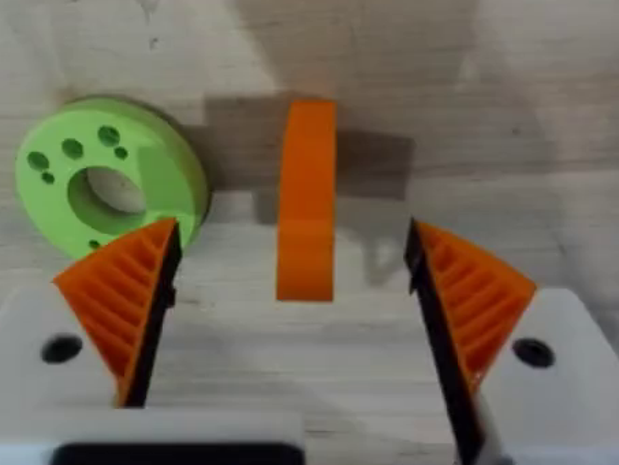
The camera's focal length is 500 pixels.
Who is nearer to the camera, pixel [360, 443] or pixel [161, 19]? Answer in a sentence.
Pretty sure it's pixel [161, 19].

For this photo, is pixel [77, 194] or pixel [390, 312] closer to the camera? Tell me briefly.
Looks like pixel [77, 194].

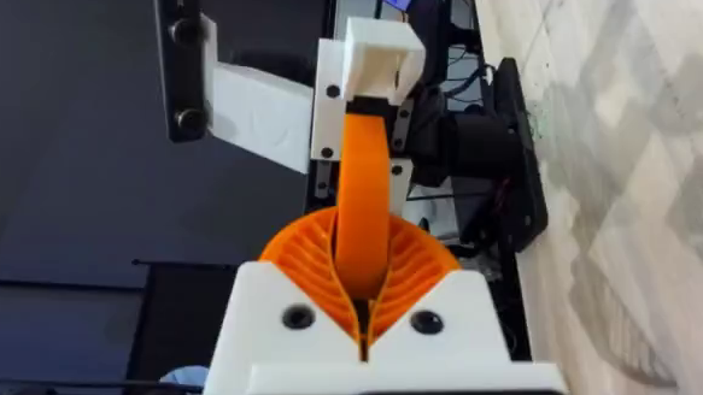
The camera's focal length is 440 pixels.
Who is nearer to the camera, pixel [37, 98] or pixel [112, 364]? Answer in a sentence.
Pretty sure it's pixel [112, 364].

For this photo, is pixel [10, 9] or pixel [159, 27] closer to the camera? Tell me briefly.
Looks like pixel [159, 27].

